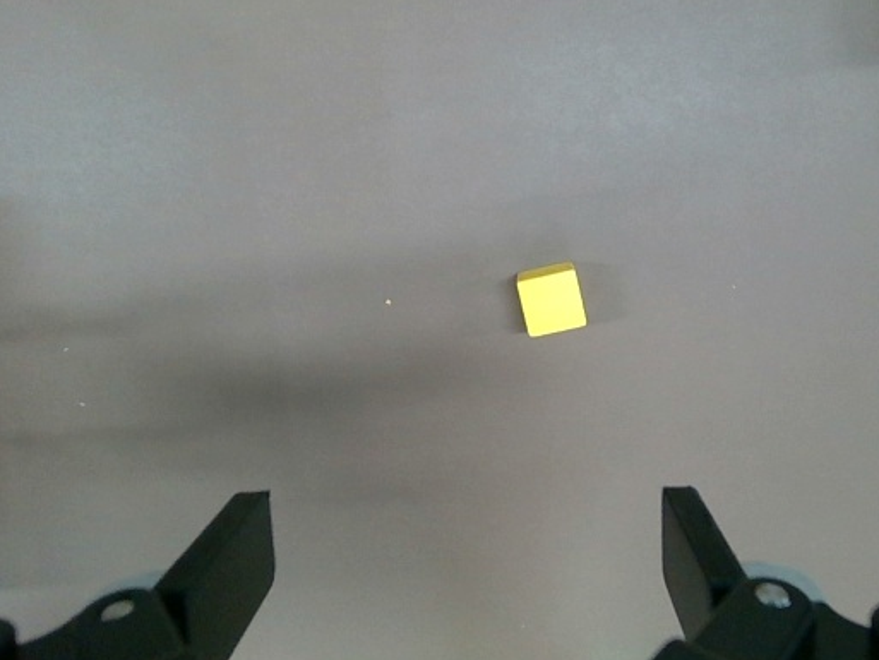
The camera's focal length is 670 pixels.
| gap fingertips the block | 0.396 m. |
